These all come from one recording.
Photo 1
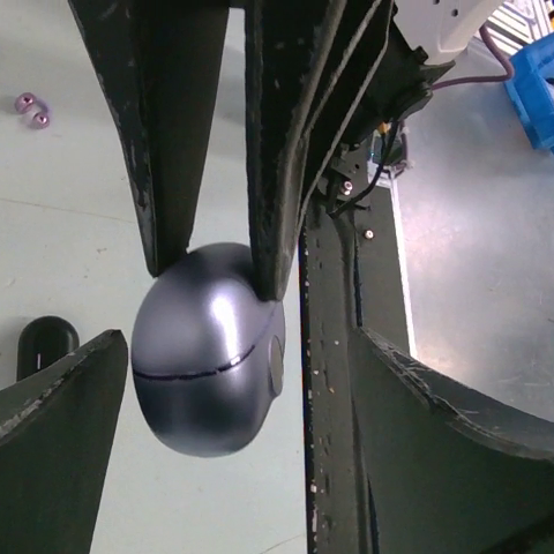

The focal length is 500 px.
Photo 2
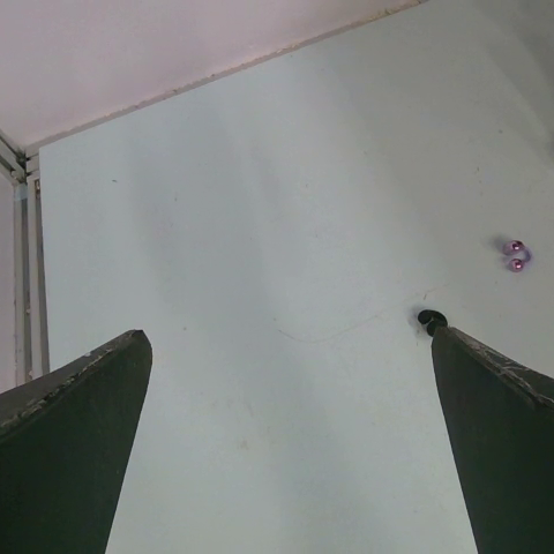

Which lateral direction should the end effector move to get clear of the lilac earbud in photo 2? Left
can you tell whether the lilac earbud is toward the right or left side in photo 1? Left
